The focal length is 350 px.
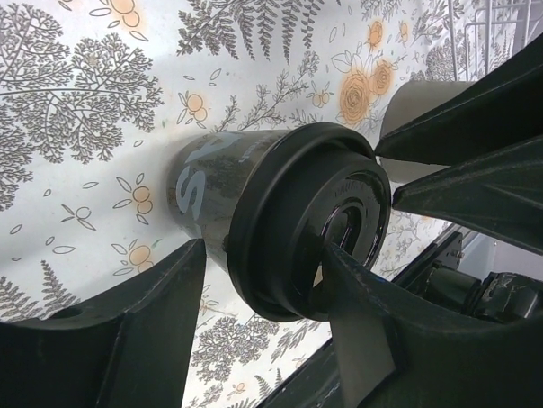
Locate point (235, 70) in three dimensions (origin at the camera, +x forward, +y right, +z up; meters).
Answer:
(0.218, -0.023, 0.082)

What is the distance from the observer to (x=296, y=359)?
341mm

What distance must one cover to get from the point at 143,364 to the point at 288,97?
212 mm

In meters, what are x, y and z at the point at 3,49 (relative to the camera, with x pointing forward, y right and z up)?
(0.143, -0.111, 0.064)

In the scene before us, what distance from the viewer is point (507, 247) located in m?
0.71

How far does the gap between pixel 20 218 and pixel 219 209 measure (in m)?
0.10

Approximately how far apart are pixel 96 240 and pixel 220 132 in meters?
0.09

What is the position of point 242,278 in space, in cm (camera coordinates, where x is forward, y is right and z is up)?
(12.7, -1.1, -2.7)

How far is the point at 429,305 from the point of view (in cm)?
8.2

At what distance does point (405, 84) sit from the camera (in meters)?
0.34

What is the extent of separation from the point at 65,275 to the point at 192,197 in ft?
0.27

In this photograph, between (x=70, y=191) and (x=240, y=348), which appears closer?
(x=70, y=191)

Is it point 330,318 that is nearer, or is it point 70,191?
point 330,318

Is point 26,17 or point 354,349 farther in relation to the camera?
point 26,17

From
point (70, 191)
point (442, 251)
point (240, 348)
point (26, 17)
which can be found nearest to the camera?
point (26, 17)

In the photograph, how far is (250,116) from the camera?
0.23m

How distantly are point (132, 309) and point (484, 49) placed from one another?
0.52 m

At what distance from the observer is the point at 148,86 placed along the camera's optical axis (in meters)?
0.19

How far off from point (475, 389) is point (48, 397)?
2.31 inches

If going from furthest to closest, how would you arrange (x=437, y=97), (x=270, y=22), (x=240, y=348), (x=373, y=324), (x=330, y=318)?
1. (x=437, y=97)
2. (x=240, y=348)
3. (x=270, y=22)
4. (x=330, y=318)
5. (x=373, y=324)

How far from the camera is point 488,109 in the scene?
165 millimetres

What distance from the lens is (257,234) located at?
0.12m

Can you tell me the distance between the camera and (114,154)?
0.599 ft
